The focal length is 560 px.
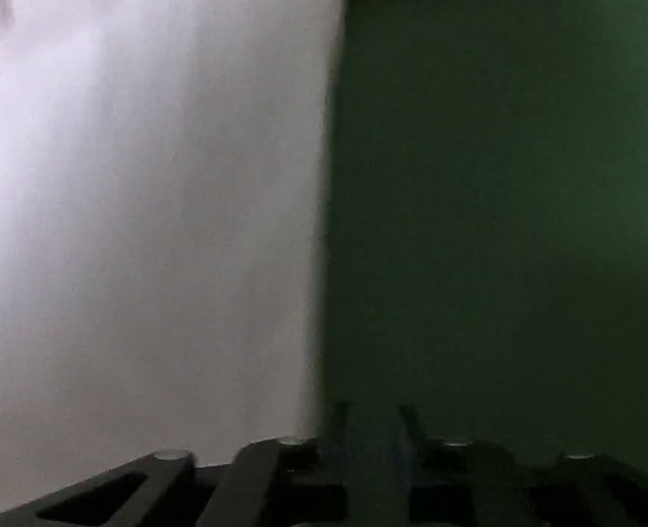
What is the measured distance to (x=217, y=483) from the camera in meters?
0.08

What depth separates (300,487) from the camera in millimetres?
87

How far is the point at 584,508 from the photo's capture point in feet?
0.22

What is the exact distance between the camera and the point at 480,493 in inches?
2.87

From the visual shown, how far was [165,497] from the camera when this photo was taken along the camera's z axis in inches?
2.95

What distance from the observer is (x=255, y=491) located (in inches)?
3.01

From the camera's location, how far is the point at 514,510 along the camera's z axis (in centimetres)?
6.7

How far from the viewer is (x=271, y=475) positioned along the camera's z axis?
83 millimetres
